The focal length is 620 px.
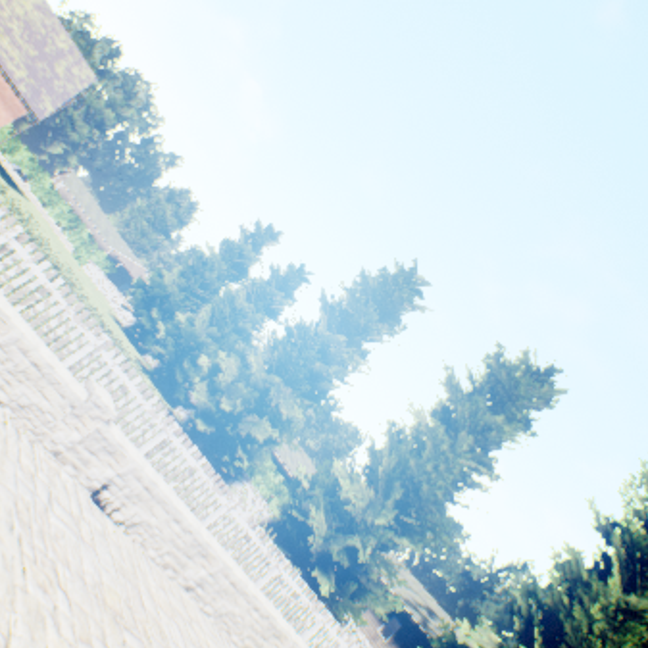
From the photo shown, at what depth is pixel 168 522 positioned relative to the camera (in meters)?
9.37

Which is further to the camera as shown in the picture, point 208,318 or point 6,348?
point 208,318

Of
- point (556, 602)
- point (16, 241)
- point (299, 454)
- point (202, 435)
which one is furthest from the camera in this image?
point (299, 454)

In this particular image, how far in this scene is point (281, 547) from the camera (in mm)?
19803

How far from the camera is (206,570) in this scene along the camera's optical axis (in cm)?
1001

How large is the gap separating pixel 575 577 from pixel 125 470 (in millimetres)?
13013

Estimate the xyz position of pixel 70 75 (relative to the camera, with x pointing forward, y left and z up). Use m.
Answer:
(34.29, 14.66, 14.41)

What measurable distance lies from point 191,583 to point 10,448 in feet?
13.7

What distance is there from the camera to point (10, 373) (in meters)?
7.58

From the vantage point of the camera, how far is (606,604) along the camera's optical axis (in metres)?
16.3

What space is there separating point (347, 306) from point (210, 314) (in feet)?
29.5

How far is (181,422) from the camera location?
34210mm

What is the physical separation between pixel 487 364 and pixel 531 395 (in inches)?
70.8

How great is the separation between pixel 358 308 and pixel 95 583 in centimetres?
2253

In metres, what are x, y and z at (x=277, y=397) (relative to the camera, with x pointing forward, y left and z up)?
(27.46, 2.05, -3.10)

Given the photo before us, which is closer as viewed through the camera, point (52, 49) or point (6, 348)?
point (6, 348)

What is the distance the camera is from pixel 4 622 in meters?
4.64

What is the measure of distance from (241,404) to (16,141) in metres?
58.2

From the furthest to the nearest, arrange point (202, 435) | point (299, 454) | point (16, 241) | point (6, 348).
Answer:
1. point (299, 454)
2. point (202, 435)
3. point (16, 241)
4. point (6, 348)

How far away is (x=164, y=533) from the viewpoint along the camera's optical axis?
9.41m

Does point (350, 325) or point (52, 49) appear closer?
point (350, 325)

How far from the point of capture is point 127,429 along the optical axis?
12.3 m

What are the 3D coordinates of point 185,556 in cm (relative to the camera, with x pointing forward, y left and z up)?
(973, 213, -351)
